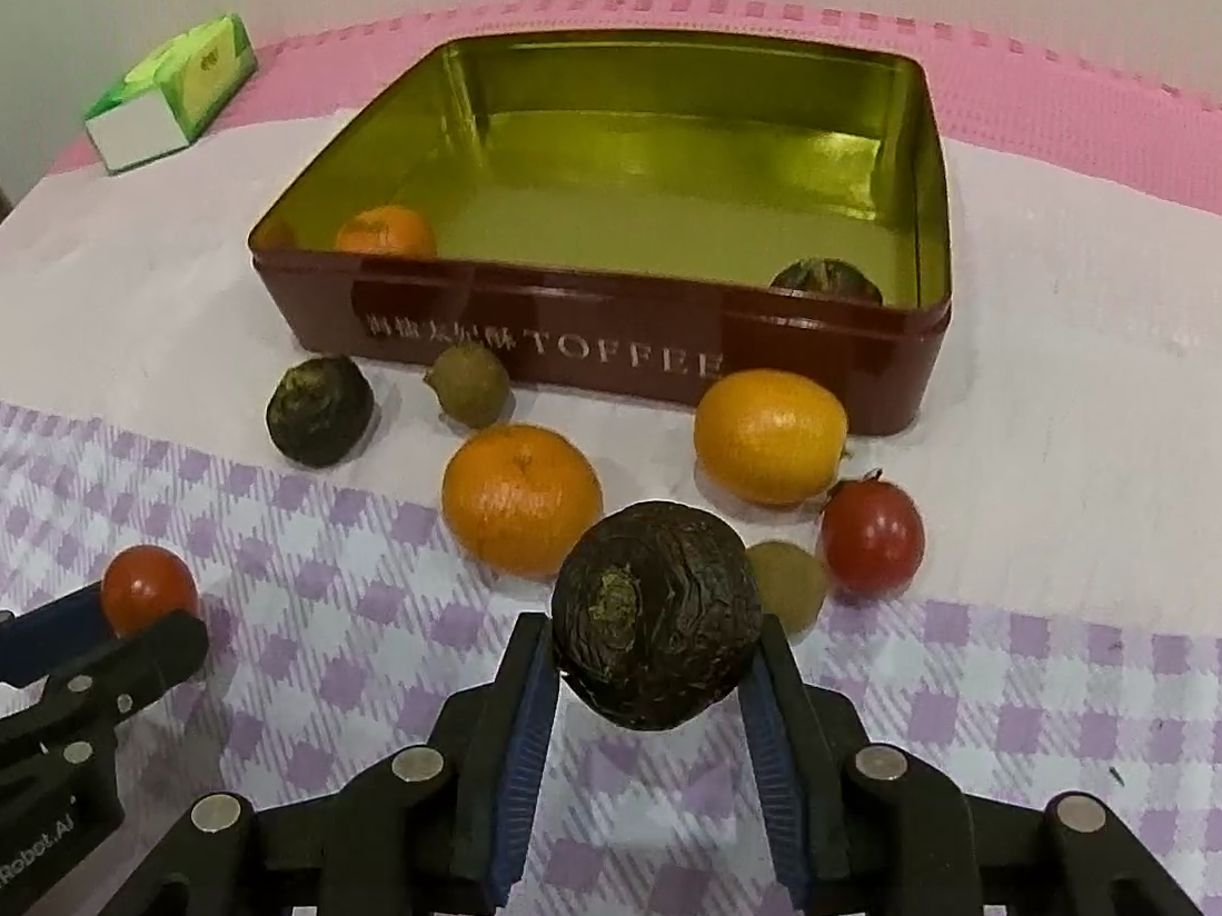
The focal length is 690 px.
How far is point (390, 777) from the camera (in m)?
0.074
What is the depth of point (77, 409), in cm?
24.4
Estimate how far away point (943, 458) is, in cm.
19.3
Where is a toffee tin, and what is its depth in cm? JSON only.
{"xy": [608, 356], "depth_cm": 20.1}
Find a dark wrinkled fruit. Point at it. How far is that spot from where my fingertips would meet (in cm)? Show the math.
Where the fingertips would meet: pixel (650, 647), depth ≈ 12.9 cm
Dark wrinkled fruit: pixel (658, 630), depth ≈ 10.3 cm
Ahead = object depth - fingertip depth = 10.3 - 12.9 = -2.6 cm
Right of the fingertips ≈ 0.1 cm
Down from the fingertips ≈ -1.0 cm
Distance = √(ahead² + right² + down²) = √((-2.6)² + 0.1² + (-1.0)²) = 2.8 cm
